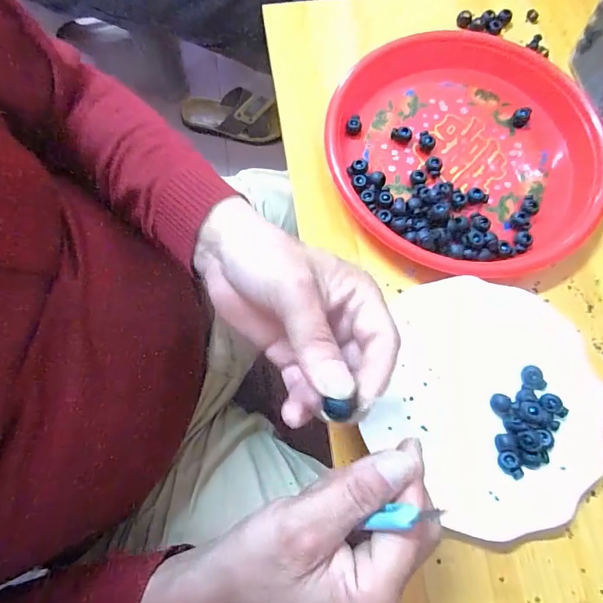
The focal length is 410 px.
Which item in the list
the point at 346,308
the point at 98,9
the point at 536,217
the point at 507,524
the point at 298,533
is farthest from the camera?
the point at 98,9

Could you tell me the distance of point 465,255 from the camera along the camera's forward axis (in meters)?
0.348

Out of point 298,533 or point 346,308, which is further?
point 346,308

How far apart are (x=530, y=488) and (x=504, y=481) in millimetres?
18

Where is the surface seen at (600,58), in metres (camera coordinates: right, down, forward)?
(0.298, -0.243, 0.405)

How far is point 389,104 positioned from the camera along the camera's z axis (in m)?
0.410

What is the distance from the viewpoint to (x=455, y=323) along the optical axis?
0.344m

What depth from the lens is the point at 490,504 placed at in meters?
0.308

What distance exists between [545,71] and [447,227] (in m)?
0.211

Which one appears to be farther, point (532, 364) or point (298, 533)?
point (532, 364)

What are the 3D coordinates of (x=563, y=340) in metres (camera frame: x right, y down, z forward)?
(0.208, 0.030, 0.335)

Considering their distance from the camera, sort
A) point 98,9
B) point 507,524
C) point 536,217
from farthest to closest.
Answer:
point 98,9, point 536,217, point 507,524

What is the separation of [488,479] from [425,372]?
0.086 metres

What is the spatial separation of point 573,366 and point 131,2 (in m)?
0.907

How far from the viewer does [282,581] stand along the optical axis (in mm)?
196

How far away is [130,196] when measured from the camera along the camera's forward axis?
28.5cm

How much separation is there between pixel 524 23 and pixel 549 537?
507 mm

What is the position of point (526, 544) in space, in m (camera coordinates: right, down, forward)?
(0.165, 0.177, 0.316)

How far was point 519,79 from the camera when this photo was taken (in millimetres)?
411

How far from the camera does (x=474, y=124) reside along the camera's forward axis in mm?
405

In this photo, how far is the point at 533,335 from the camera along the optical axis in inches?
13.30

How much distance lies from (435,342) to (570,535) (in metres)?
0.165

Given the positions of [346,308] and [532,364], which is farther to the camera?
[532,364]
